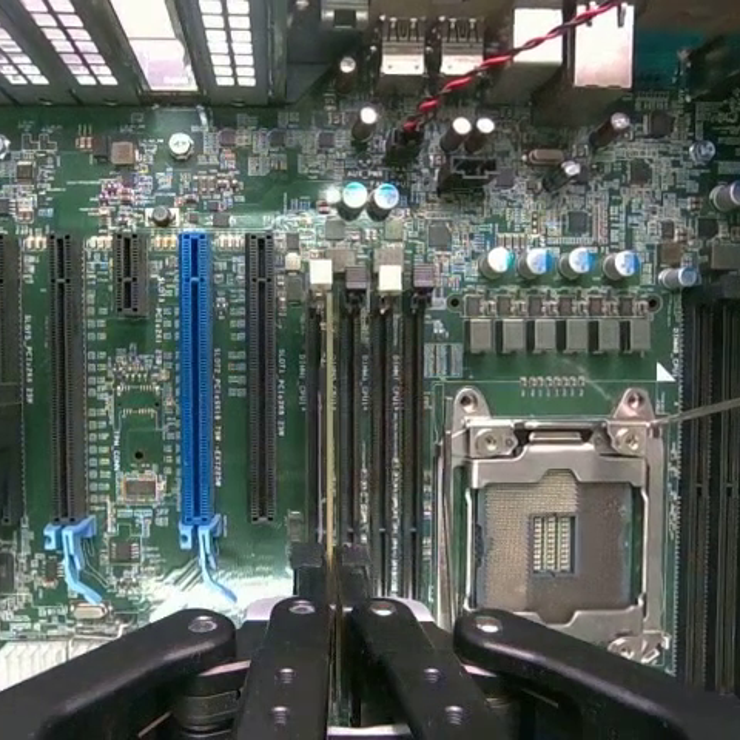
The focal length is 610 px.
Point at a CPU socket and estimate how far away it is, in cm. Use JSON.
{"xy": [557, 520], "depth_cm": 20.0}
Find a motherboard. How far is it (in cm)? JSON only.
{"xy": [187, 343], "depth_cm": 18.8}
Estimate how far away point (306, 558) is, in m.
0.14
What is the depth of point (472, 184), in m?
0.19
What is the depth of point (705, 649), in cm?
20.2
